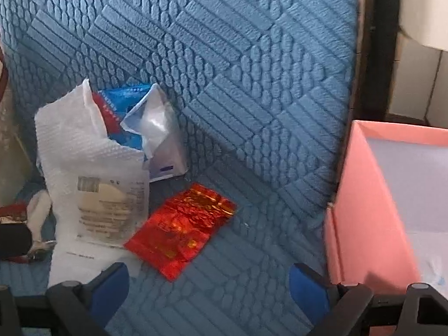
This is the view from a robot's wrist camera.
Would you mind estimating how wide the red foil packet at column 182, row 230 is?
2.3 in.
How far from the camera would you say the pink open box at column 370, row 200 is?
7.1 in.
